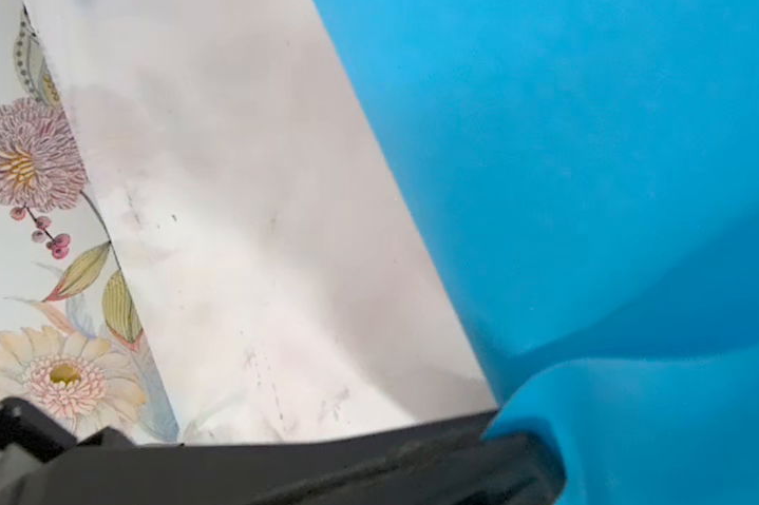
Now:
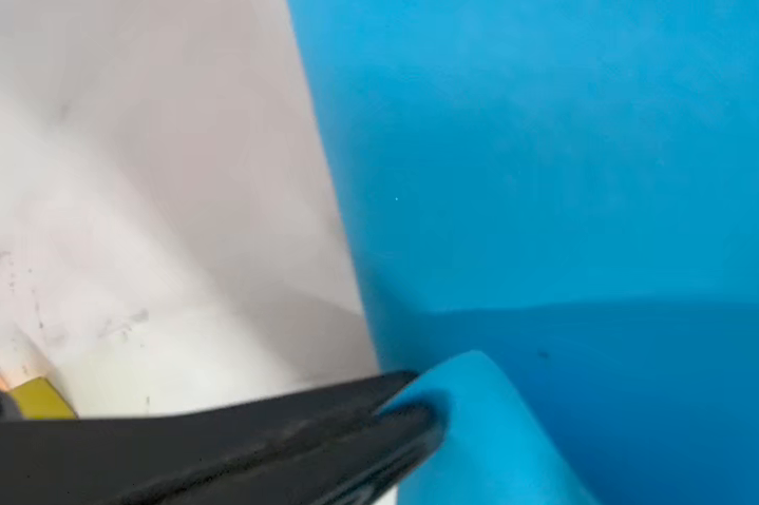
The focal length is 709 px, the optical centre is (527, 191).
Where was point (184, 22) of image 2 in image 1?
[335, 140]
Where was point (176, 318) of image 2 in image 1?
[364, 400]
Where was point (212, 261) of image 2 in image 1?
[381, 343]
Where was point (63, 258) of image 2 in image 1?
[287, 359]
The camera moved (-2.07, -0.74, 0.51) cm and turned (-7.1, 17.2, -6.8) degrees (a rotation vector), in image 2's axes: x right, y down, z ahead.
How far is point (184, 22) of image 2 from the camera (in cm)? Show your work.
Match in image 1: (335, 140)
Lens distortion: small, but non-square pixels can throw off triangulation
Estimated depth ≈ 12.7 cm
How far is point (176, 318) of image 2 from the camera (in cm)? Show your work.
Match in image 1: (364, 400)
Lens distortion: small, but non-square pixels can throw off triangulation
Estimated depth ≈ 17.1 cm
